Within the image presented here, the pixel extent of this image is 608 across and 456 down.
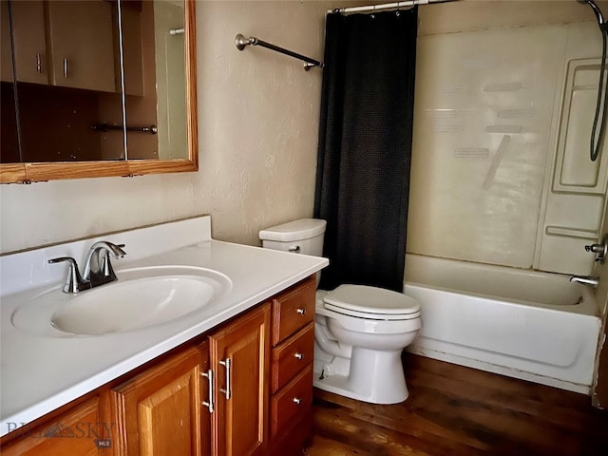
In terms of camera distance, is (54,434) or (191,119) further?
(191,119)

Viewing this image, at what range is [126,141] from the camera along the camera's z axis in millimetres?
1420

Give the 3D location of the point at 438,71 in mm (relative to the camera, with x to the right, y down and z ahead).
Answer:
(854, -992, 2891)

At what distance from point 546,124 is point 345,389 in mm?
1891

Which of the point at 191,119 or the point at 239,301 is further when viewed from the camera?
the point at 191,119

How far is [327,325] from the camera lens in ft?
7.33

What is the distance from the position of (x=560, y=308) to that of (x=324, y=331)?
1.17m

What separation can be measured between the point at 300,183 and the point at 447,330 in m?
1.15

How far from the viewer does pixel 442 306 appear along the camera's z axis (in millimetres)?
2494

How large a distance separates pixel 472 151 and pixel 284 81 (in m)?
1.32

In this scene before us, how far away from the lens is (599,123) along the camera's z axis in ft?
8.30

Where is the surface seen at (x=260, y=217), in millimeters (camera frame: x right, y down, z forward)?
(-211, -53, 2219)

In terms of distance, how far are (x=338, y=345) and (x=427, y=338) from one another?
0.61 meters

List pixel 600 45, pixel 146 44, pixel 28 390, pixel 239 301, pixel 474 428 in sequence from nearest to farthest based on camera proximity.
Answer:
1. pixel 28 390
2. pixel 239 301
3. pixel 146 44
4. pixel 474 428
5. pixel 600 45

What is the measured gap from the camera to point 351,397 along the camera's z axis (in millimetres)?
2178

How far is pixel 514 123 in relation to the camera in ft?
8.95

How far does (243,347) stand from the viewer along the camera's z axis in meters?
1.26

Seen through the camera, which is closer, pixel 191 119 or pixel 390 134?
pixel 191 119

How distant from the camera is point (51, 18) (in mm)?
1205

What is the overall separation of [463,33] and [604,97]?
2.88ft

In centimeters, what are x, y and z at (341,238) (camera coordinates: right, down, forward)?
(22, 6, 265)

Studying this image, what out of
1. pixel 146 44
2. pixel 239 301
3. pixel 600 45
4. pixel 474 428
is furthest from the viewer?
pixel 600 45

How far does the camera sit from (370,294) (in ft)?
7.42
